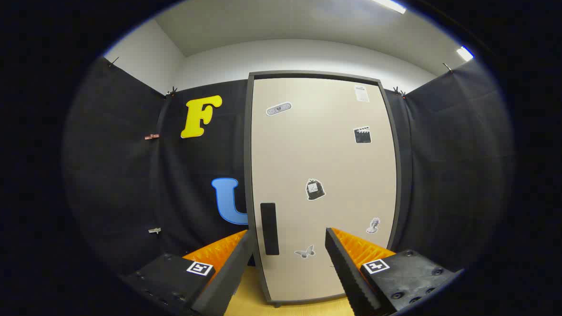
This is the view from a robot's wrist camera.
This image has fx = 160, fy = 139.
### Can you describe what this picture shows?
A fisheye view shows a gripper with orange fingertips in front of a pale door-like panel with a dark frame and stickers, surrounded by black fabric with colorful letters on it.

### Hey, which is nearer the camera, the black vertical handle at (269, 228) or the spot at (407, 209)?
the black vertical handle at (269, 228)

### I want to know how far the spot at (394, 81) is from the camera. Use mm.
991 mm

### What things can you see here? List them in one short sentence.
I can see a pale panel with a black handle and stickers, black curtains, a yellow letter F, a blue letter, ceiling lights and a gripper with orange fingertips.

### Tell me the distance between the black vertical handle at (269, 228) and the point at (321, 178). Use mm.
167 mm

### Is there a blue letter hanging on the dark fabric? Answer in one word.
Yes

